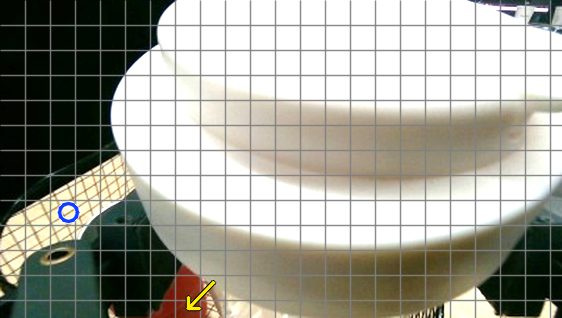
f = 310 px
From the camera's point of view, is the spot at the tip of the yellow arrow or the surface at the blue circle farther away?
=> The surface at the blue circle
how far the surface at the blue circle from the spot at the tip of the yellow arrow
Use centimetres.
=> 31.8 centimeters
